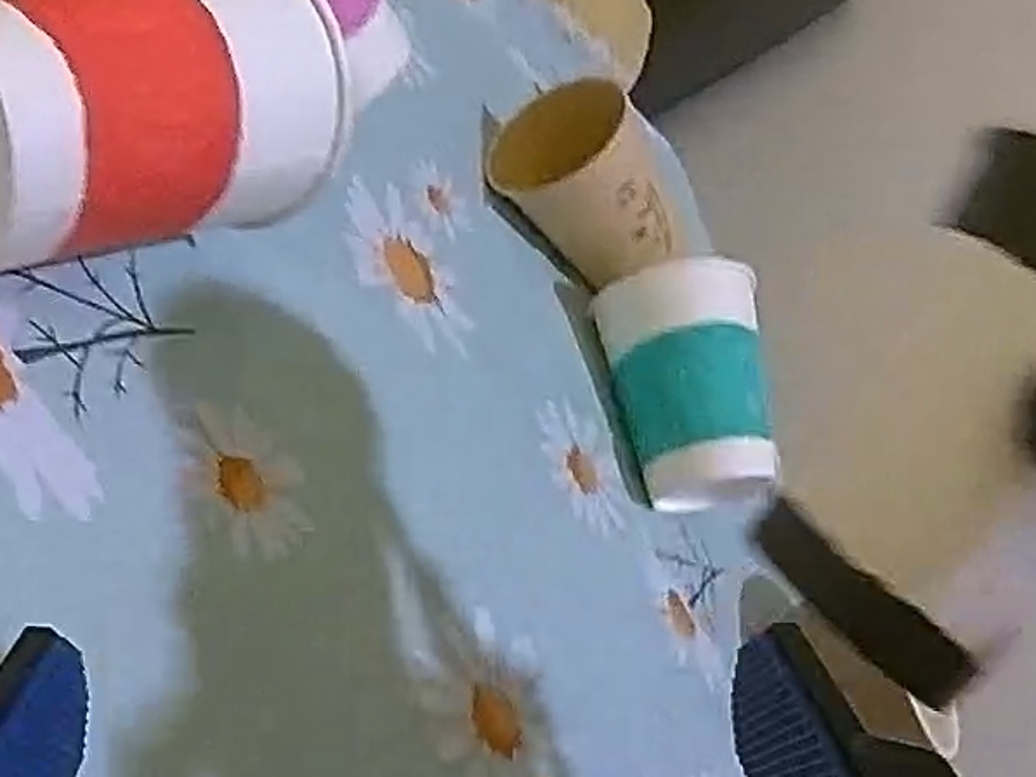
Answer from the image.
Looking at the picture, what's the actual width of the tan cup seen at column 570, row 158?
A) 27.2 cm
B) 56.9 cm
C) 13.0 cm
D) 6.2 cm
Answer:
D)
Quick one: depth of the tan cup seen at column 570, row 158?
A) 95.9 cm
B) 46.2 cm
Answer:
B)
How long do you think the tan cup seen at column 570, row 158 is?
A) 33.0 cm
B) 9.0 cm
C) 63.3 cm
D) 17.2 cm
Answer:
B)
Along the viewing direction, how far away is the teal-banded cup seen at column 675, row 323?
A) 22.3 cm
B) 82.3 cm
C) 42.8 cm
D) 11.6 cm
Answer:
C)
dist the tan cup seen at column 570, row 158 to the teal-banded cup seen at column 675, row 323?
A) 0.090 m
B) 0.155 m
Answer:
A)
